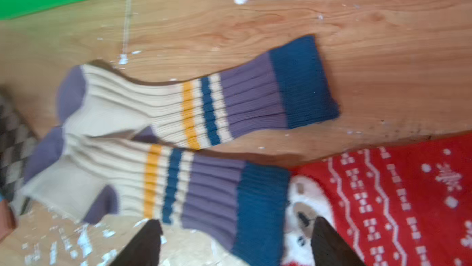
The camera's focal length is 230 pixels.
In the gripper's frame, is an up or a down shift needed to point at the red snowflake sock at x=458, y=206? down
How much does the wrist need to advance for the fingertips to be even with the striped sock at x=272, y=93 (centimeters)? 12.8
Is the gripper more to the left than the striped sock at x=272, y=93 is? yep
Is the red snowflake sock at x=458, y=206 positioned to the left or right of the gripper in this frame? right
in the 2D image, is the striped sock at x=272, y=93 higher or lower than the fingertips higher
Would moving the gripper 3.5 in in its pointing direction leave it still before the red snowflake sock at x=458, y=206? nope
